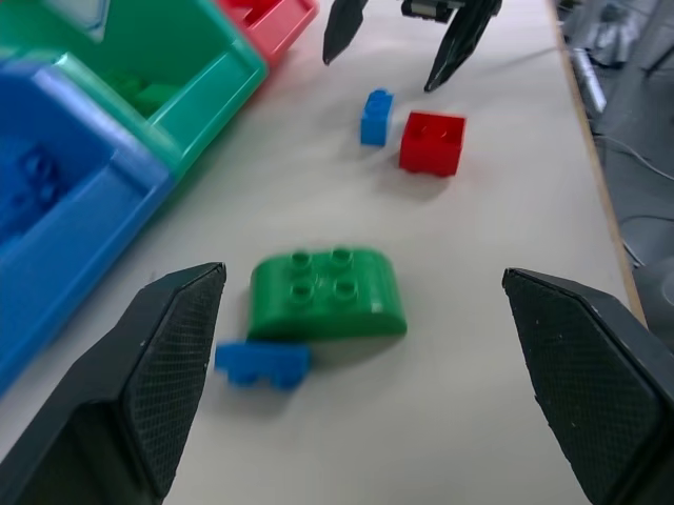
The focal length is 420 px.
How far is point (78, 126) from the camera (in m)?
0.169
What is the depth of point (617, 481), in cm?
6.3
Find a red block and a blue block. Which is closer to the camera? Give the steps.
Red block: pixel (432, 144), depth: about 21.7 cm
Blue block: pixel (375, 120), depth: about 24.0 cm
Comparison: 21.7 < 24.0
Answer: red block
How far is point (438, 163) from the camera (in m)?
0.220
